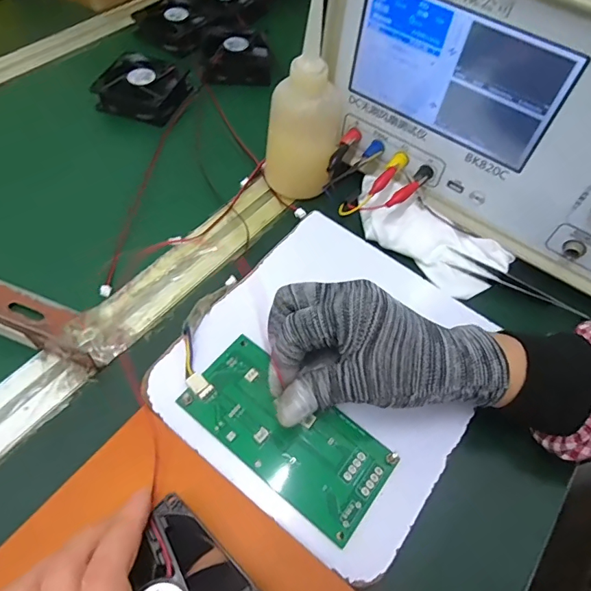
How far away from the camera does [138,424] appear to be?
0.939ft

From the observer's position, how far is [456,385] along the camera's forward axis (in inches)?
10.47

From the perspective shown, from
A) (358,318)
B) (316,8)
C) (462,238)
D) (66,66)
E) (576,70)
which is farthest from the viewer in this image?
(66,66)

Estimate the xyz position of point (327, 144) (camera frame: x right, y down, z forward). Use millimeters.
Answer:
(27, -127, 381)

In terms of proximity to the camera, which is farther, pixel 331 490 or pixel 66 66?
pixel 66 66

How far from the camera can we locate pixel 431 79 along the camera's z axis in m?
0.343

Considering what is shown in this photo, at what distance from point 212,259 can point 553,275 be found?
28.7 cm

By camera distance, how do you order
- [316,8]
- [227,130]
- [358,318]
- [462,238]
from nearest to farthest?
[358,318]
[316,8]
[462,238]
[227,130]

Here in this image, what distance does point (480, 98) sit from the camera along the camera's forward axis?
0.331 metres

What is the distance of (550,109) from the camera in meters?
0.305

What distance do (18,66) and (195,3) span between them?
22.7 cm

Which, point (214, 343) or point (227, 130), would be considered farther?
point (227, 130)

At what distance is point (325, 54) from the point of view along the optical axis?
14.75 inches

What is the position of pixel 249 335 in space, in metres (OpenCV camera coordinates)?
(-0.033, 0.029, 0.328)

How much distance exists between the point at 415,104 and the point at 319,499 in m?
0.303

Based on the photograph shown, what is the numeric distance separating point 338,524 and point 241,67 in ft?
1.558

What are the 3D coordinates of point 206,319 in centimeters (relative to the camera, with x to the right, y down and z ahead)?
(-6.5, 1.7, 33.0)

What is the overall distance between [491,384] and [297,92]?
0.256m

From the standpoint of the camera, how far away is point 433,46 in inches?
12.85

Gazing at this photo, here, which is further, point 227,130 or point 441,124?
point 227,130

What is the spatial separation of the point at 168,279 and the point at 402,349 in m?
0.205

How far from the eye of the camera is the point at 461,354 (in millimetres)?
268

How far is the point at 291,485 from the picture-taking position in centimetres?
27.7
